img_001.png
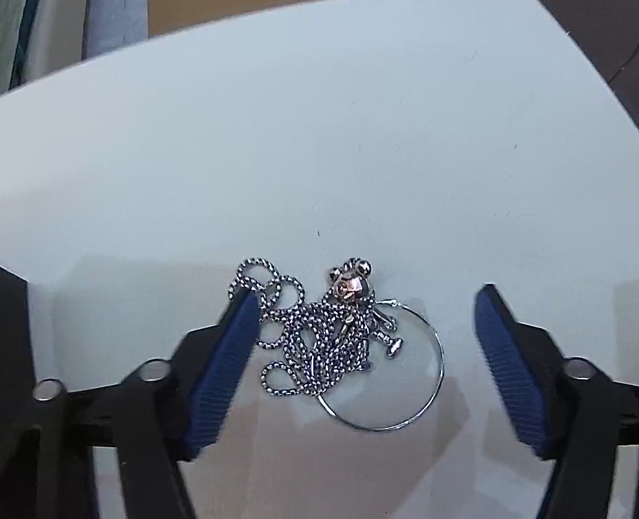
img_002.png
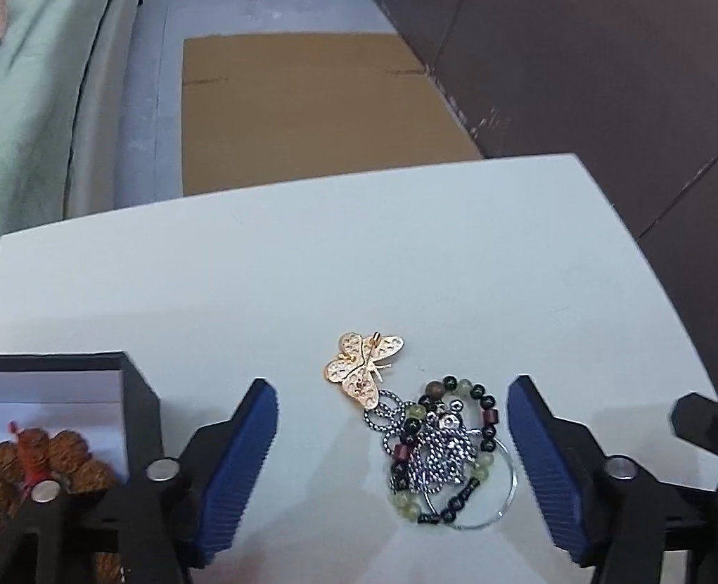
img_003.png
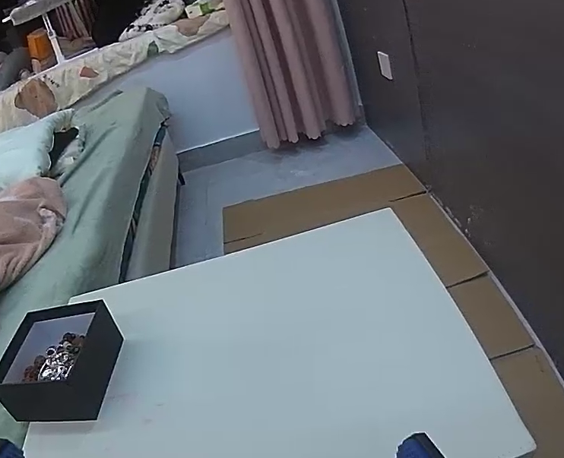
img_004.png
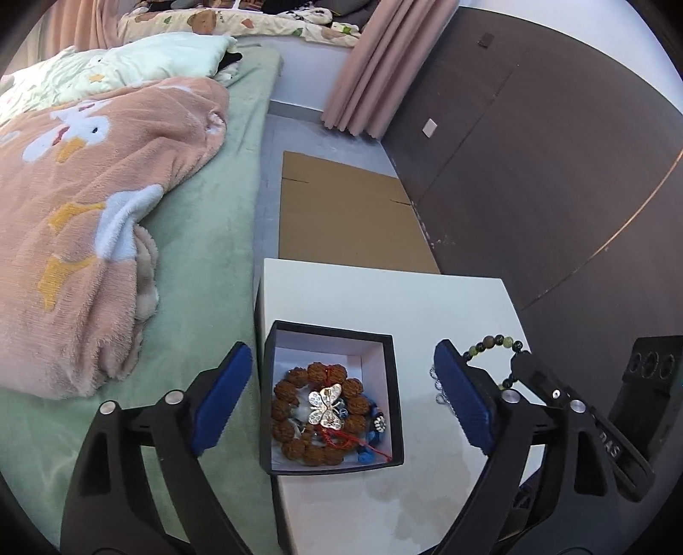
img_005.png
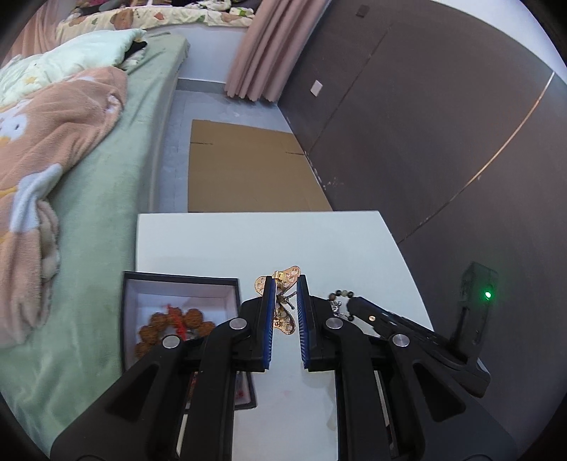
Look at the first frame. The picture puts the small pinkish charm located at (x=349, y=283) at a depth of 0.149 m.
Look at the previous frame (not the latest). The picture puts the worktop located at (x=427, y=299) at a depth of 0.354 m.
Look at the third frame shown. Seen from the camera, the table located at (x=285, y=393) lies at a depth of 0.383 m.
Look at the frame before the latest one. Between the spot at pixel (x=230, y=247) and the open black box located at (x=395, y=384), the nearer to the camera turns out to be the open black box located at (x=395, y=384).
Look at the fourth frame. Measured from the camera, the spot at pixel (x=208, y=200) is 0.313 m away.
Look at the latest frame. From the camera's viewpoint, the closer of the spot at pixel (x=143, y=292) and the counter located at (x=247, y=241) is the spot at pixel (x=143, y=292).
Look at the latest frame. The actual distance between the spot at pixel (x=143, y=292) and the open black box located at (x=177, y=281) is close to 0.055 m.
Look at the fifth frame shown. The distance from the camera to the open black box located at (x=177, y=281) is 0.167 m.
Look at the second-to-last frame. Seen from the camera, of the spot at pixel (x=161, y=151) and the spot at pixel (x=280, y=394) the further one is the spot at pixel (x=161, y=151).
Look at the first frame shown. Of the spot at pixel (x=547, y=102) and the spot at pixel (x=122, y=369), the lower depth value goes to the spot at pixel (x=122, y=369).
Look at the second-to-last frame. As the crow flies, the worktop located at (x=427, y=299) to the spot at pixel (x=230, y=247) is 0.267 m.
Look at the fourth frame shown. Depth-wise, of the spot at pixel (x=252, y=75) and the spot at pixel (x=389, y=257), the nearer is the spot at pixel (x=252, y=75).
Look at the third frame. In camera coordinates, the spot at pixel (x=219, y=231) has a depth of 1.572 m.
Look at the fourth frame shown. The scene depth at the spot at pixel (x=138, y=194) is 0.203 m.
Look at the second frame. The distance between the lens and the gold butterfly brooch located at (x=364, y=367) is 0.209 m.
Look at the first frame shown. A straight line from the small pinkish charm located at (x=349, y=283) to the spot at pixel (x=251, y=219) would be 0.046 m long.
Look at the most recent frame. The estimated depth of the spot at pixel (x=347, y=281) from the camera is 0.307 m.
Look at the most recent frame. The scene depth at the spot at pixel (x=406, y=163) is 0.707 m.
